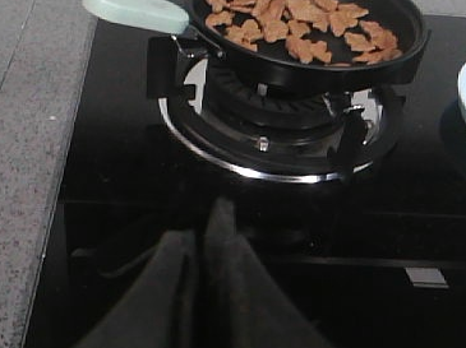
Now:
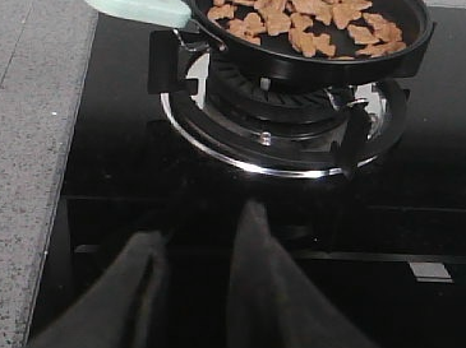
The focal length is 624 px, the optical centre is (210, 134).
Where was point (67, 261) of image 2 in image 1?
[63, 265]
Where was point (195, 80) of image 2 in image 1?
[193, 86]
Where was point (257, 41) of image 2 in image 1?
[254, 47]
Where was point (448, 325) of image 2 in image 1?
[443, 330]
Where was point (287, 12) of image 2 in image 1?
[285, 19]
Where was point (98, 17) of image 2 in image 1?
[97, 22]
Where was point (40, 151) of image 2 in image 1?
[38, 154]
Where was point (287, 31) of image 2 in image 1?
[285, 38]
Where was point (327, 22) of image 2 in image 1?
[324, 29]
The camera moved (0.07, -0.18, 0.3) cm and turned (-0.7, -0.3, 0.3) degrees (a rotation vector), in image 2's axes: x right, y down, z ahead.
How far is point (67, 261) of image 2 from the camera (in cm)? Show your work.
In image 1: (63, 265)
Lens distortion: small
Corrected for the turn = (63, 265) rotated by (0.7, 0.3, -0.3) degrees = (67, 258)
Disparity in y = 258 - 261 = -3 px, too small to triangulate
Estimated depth ~ 34.8 cm
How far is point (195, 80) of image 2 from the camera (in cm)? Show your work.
In image 1: (193, 86)
Lens distortion: small
Corrected for the turn = (193, 86) rotated by (0.7, 0.3, -0.3) degrees = (196, 78)
Disparity in y = 78 - 80 = -2 px, too small to triangulate
Estimated depth ~ 45.0 cm
